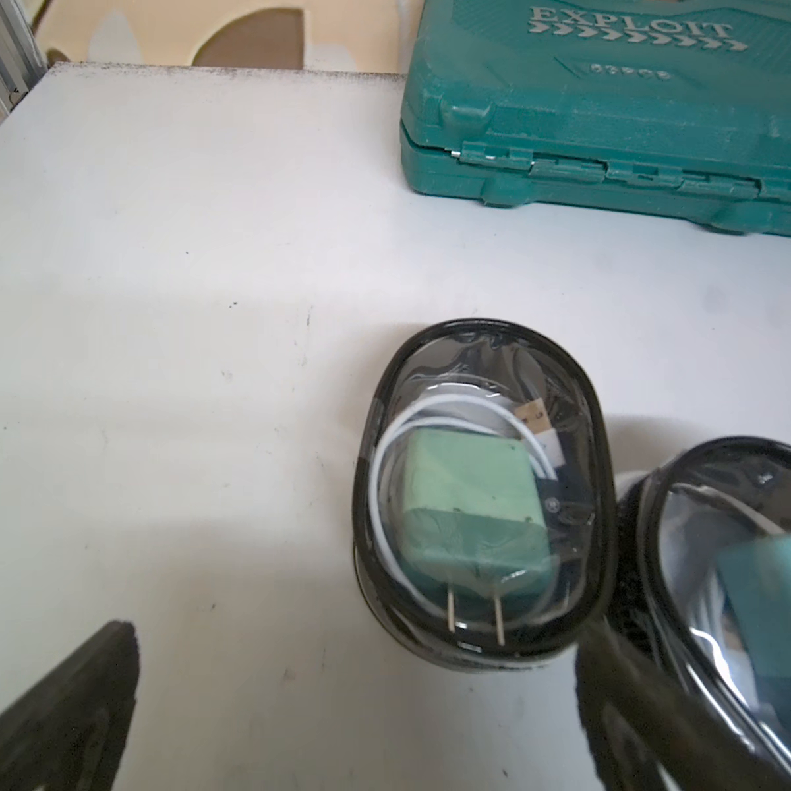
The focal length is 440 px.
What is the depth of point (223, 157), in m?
0.278
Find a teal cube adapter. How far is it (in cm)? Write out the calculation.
Position in the image: (474, 528)
Endpoints: (401, 530), (547, 540)
Size in pixels = √((547 - 401)² + (540 - 530)²) = 146 px
Physical size ≈ 4.0 cm
Distance from the camera = focal length × physical size / size in pixels = 440 × 4.0 / 146 = 12.1 cm
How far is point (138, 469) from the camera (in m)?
0.166
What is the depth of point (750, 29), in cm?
25.1
